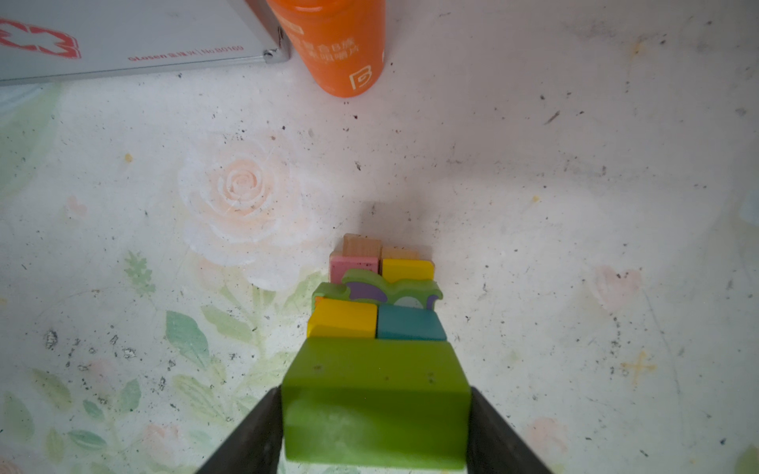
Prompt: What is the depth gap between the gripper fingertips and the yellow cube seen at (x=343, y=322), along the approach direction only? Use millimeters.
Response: 30 millimeters

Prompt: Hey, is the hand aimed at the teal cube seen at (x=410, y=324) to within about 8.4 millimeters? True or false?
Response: False

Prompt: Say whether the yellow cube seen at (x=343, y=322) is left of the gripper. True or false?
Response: True

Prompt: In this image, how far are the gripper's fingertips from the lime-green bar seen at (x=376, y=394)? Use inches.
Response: 0.5 inches

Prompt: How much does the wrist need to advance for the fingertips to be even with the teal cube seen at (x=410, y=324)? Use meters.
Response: 0.032 meters

